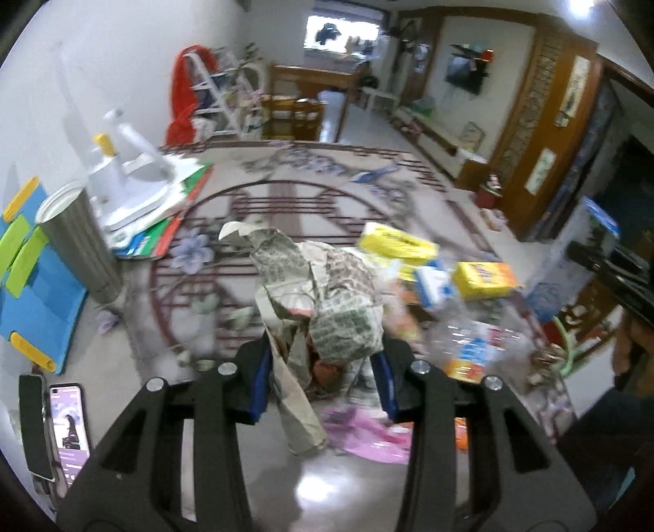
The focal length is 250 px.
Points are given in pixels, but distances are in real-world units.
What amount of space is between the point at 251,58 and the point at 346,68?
2557mm

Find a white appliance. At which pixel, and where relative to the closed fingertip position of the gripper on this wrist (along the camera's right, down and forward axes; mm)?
[130, 175], offset (-403, -202, 255)

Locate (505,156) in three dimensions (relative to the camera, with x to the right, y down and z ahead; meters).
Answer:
(1.900, -1.052, 2.002)

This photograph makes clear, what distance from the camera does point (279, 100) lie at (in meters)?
1.61

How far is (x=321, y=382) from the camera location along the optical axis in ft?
0.31

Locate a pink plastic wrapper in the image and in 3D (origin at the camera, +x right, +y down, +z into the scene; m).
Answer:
(368, 437), at (0.039, 0.163, 0.182)

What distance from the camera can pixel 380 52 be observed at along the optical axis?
3700 mm

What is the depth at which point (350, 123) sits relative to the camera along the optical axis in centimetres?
330.3

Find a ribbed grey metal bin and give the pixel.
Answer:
(77, 241)

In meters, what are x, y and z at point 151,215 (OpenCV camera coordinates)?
(-0.285, -0.067, 0.340)

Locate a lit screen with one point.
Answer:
[68, 429]

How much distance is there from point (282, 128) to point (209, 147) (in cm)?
77.6

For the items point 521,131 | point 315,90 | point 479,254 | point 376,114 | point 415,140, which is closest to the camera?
point 479,254

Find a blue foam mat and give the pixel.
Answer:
(36, 294)

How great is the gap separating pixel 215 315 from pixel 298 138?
1.11m

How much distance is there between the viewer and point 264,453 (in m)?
0.19

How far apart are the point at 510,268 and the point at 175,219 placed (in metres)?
2.23

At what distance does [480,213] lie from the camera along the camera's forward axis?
2.17 m

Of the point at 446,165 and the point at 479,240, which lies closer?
the point at 479,240

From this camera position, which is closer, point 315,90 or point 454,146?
point 315,90

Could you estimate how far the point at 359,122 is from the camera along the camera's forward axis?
3416mm

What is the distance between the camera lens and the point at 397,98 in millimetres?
3851
